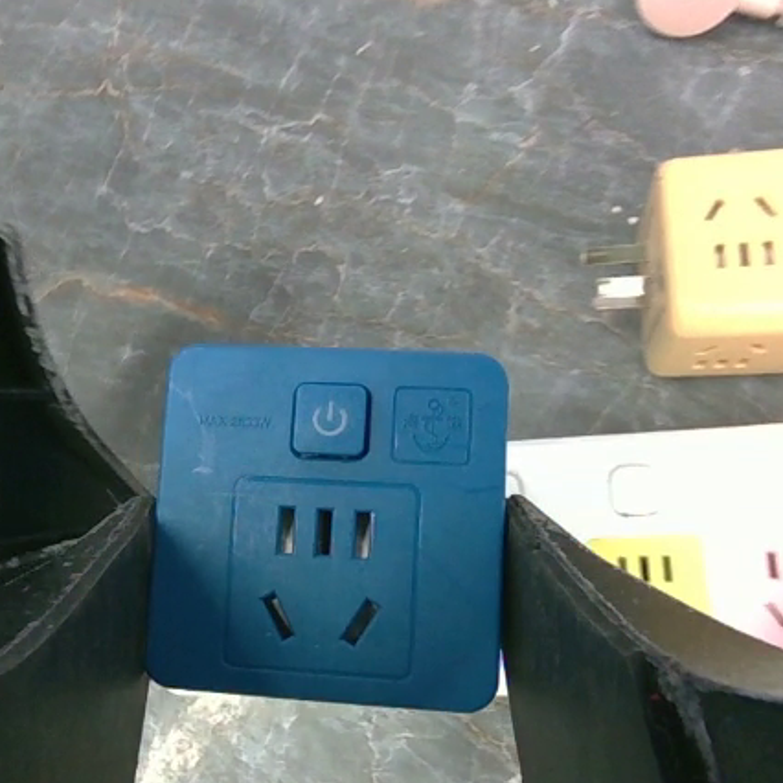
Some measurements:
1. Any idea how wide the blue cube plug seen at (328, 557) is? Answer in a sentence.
The blue cube plug seen at (328, 557) is approximately 5.7 cm in width.
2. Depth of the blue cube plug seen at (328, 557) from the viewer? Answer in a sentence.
From the lens, the blue cube plug seen at (328, 557) is about 13.0 cm away.
